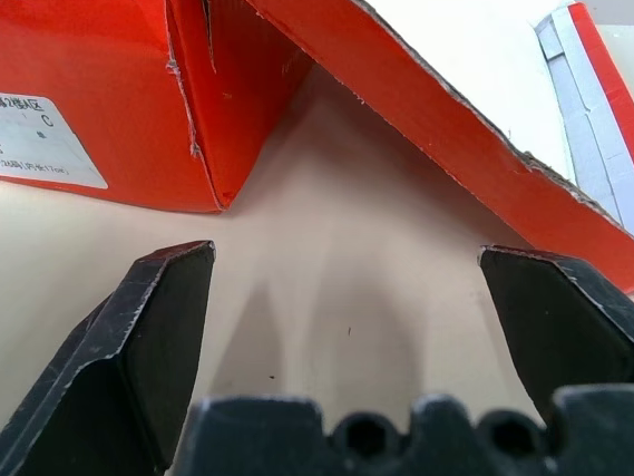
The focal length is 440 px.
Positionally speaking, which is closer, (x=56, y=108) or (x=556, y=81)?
(x=56, y=108)

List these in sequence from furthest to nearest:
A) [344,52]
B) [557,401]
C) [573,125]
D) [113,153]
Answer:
1. [573,125]
2. [113,153]
3. [344,52]
4. [557,401]

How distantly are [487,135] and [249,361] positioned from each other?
0.271 feet

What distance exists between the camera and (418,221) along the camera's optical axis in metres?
0.151

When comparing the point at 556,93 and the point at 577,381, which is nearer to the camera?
the point at 577,381

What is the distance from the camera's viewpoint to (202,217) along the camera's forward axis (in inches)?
5.79

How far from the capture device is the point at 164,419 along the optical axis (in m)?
0.067

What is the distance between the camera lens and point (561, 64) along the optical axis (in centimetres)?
22.3

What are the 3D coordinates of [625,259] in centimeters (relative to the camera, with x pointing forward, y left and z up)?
(12.2, -8.6, -0.6)

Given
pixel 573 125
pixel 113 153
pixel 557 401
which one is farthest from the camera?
pixel 573 125

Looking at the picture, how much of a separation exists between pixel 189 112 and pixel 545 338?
9.1 cm

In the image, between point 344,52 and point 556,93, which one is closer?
point 344,52

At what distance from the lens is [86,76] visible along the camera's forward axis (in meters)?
0.103

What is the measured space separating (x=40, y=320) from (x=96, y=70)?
7.1 cm

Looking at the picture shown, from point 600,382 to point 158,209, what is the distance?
128mm

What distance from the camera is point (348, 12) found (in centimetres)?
8.3

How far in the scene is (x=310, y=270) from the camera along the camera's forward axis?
0.139m

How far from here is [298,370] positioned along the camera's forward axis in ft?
0.390

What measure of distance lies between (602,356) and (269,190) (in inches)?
4.51

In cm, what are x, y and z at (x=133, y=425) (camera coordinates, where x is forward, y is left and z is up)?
(6.3, 2.6, -2.7)

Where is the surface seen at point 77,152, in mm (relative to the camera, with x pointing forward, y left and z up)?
(126, 69, 25)

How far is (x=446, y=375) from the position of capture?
0.119 metres

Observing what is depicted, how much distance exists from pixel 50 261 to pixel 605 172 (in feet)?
0.657
